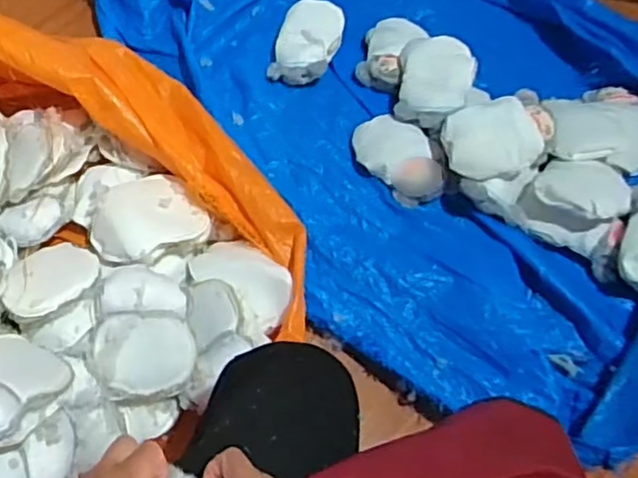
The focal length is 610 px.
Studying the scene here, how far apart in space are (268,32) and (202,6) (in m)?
0.15

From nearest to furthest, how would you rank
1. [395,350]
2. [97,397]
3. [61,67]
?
[97,397] → [61,67] → [395,350]

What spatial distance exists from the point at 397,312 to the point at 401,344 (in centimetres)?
4.8

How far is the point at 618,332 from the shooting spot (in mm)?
1035

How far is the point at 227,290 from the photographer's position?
0.88m

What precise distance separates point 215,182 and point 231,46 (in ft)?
1.36

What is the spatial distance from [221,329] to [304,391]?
21.8 centimetres

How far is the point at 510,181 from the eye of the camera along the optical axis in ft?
3.53

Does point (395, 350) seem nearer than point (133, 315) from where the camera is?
No

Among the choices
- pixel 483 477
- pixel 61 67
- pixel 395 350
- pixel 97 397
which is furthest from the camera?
pixel 395 350

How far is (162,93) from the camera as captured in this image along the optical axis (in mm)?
971

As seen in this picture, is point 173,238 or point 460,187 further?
point 460,187

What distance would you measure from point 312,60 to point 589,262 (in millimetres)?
557

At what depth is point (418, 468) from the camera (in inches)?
24.35

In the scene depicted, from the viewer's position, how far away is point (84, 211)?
0.95 metres

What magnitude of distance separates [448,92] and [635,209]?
318 millimetres

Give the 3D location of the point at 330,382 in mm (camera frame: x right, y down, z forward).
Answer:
(5, 152, 700)

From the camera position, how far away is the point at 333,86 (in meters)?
1.18

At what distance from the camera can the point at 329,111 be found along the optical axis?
3.835 feet

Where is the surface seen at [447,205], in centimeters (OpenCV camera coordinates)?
(19.9, -6.2, 110.5)

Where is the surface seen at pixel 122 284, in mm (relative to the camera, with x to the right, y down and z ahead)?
(-269, 63, 813)

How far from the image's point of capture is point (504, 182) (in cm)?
107.6
